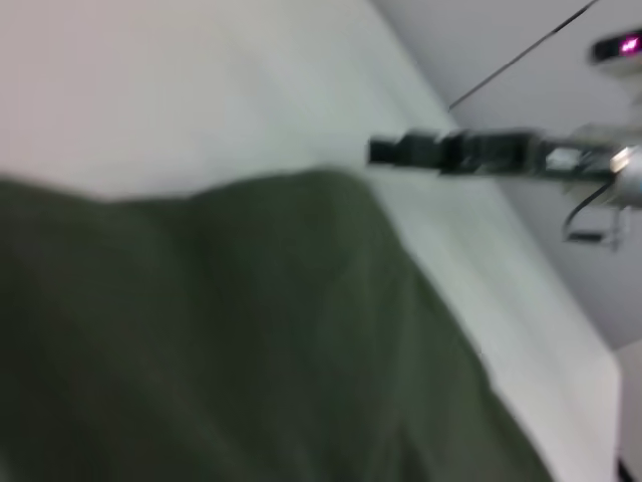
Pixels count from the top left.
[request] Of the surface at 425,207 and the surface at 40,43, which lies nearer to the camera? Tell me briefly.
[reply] The surface at 40,43 sits closer.
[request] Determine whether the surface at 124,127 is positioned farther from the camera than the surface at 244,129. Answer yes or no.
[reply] No
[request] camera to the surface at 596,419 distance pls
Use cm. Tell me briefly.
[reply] Approximately 57.6 centimetres.
